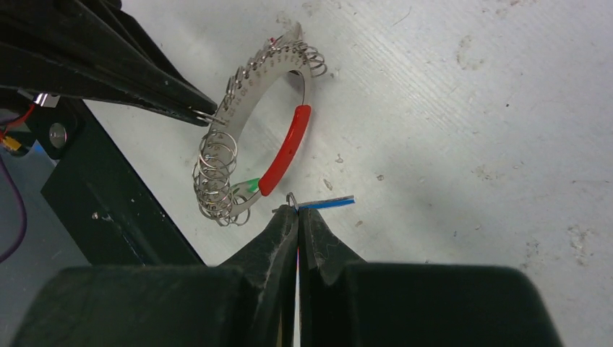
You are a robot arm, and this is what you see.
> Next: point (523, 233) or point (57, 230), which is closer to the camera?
point (523, 233)
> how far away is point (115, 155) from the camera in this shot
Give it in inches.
14.0
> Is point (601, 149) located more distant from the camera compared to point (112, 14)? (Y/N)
Y
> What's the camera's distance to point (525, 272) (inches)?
9.0
